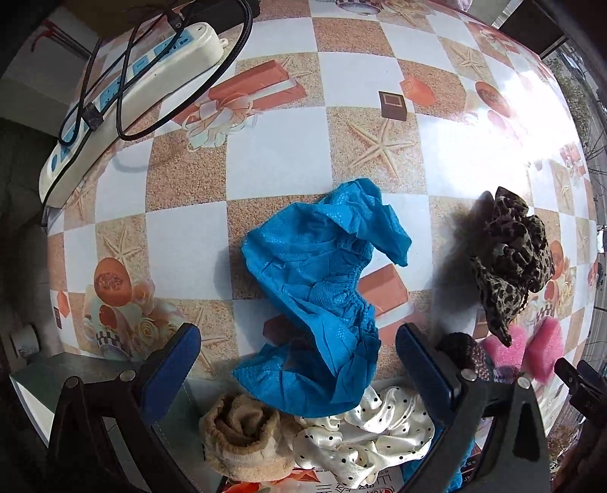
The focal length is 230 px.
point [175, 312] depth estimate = 14.5 cm
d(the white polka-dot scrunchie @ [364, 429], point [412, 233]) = 12.5 cm
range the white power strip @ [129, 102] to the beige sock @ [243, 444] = 25.1 cm
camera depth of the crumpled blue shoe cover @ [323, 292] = 12.8 cm
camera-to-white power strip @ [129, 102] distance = 11.4 cm
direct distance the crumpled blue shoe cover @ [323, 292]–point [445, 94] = 18.7 cm
